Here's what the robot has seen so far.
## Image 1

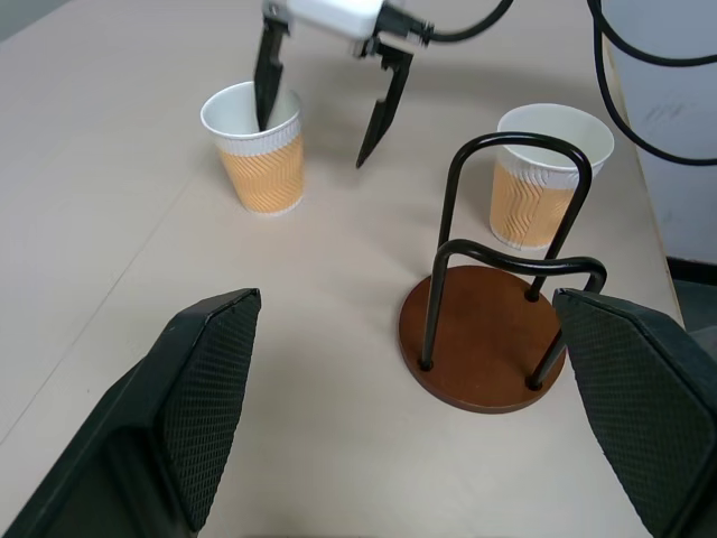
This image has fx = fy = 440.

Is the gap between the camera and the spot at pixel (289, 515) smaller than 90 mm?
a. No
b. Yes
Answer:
a.
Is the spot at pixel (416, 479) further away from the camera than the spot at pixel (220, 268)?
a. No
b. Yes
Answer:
a.
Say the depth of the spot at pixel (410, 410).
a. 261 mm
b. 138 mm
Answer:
a.
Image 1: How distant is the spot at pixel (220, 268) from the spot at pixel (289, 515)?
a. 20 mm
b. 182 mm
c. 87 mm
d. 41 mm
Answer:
b.
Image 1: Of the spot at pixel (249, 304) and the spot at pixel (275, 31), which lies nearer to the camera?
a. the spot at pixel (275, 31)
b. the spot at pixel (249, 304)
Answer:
b.
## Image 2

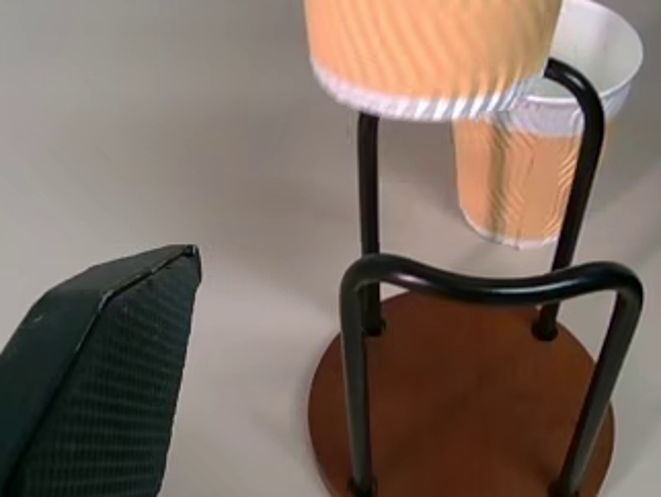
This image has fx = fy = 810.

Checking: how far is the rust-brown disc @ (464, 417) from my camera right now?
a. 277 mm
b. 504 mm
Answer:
a.
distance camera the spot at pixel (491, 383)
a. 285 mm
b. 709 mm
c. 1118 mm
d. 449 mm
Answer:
a.
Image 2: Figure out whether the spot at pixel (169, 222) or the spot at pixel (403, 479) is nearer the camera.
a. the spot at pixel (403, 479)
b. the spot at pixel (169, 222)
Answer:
a.
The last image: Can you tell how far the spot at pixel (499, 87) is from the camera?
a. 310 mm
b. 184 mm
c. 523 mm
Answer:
b.
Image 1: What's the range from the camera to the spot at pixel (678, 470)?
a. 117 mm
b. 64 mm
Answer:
b.
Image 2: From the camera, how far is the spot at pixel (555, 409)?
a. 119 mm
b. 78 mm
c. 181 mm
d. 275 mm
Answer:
d.
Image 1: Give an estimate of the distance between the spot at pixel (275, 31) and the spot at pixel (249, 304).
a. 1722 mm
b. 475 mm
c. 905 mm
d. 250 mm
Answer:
d.
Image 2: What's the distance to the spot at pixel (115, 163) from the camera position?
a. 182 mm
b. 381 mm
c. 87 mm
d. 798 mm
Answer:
b.
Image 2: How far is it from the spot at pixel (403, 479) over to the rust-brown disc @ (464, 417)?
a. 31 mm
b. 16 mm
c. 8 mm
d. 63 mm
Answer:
a.
